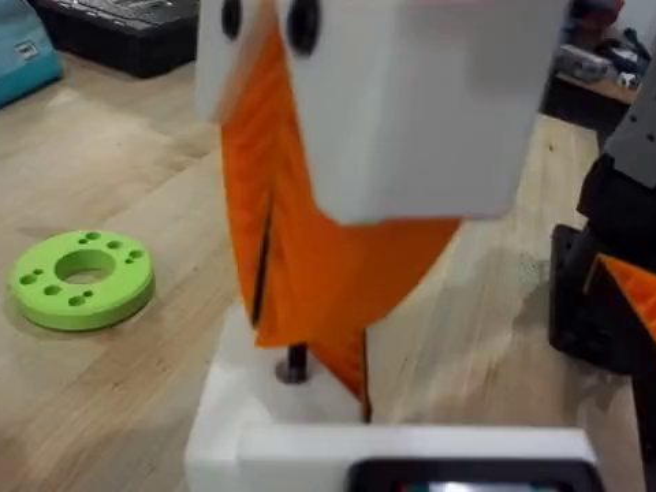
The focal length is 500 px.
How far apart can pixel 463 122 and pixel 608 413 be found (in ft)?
1.20

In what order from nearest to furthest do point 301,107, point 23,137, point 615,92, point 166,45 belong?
point 301,107 → point 23,137 → point 166,45 → point 615,92

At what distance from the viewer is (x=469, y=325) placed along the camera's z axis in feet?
1.34

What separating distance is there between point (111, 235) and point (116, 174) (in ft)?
0.41

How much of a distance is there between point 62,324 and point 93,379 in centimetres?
4.4

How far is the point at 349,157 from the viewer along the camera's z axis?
0.08 meters

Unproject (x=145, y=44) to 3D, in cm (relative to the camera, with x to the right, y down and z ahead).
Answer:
(-22.8, -25.3, 64.4)

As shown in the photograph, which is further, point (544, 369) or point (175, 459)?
point (544, 369)

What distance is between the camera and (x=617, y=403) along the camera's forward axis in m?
0.37

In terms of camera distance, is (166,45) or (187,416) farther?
(166,45)

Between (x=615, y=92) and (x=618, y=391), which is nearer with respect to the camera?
(x=618, y=391)

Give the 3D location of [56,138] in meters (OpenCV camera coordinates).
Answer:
(-0.272, -0.108, 0.520)

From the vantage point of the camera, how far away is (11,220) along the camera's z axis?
413mm

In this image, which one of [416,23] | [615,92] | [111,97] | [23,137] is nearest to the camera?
[416,23]

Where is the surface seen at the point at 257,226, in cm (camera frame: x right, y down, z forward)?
(-2.0, -0.6, 14.7)

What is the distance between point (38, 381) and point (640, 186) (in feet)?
1.44

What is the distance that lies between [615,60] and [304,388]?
1.88 meters

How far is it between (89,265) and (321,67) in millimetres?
345

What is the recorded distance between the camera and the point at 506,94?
0.08m

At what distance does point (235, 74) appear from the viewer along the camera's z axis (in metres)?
0.13

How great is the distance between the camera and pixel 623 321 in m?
0.11

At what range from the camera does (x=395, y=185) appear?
81 millimetres

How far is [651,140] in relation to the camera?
0.35 meters
